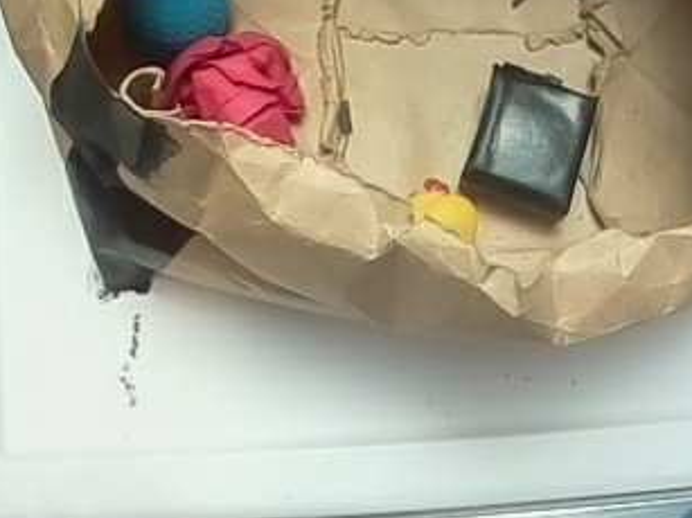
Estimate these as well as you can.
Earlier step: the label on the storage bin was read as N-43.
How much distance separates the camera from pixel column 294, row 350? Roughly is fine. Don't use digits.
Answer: Thirty centimetres
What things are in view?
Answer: A brown paper bag, a blue ball, a crumpled pink item, a small yellow toy with a bit of red, a black boxy object and a white surface.
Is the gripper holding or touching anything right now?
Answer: No gripper is visible in the photo, and nothing is seen being held.
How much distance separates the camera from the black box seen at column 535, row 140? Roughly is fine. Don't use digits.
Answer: Twenty-eight centimetres
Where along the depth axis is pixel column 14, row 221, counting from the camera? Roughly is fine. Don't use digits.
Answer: Thirty-one centimetres
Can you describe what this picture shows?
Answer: An open brown paper bag on a white surface holds a few small items, including a shiny black boxy object, a crumpled pink item, a yellow toy and a blue ball.
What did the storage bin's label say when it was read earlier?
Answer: N-43
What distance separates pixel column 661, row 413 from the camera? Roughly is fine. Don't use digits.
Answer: Twenty-eight centimetres
